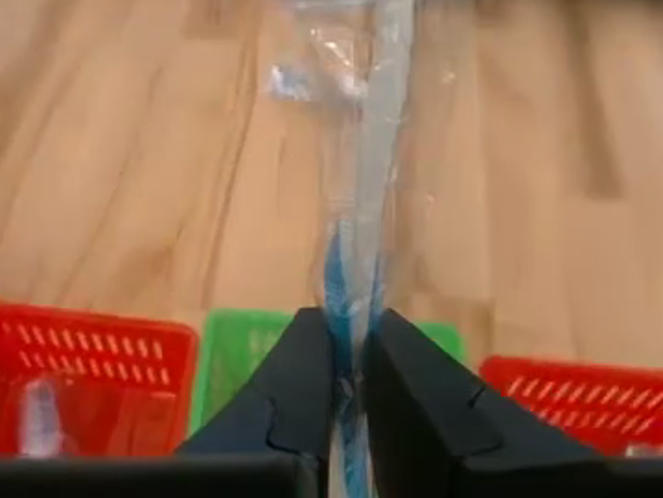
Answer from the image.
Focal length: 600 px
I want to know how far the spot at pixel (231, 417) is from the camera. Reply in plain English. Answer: 0.065 meters.
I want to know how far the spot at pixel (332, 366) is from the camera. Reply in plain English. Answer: 0.084 meters.
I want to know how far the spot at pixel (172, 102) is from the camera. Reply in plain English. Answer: 0.398 meters.
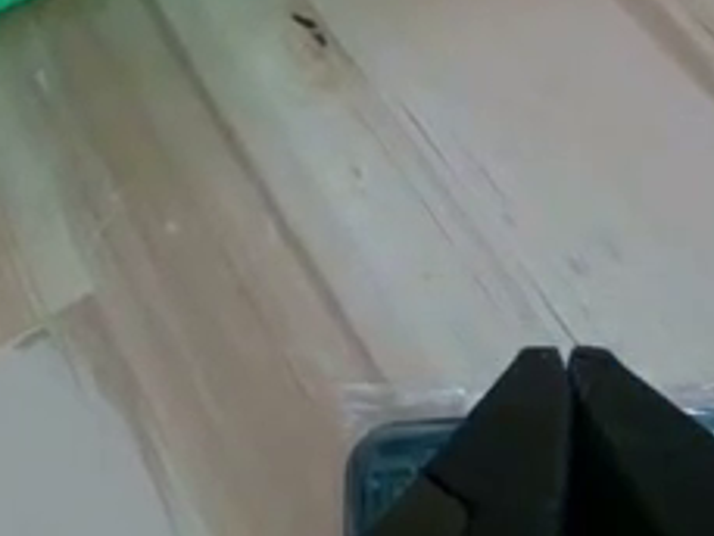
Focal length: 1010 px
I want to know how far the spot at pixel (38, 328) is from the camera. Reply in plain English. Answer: 0.182 meters.
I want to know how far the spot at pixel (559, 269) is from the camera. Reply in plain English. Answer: 0.170 meters.
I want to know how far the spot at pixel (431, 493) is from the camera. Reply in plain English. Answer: 0.072 meters.
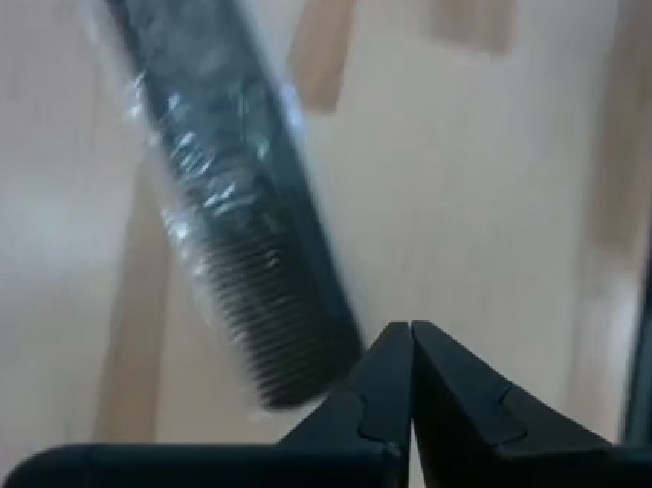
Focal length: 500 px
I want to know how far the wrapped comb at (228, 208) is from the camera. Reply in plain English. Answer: 0.121 meters.
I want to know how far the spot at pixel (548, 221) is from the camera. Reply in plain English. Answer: 0.135 meters.
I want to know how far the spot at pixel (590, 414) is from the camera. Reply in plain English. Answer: 0.136 meters.
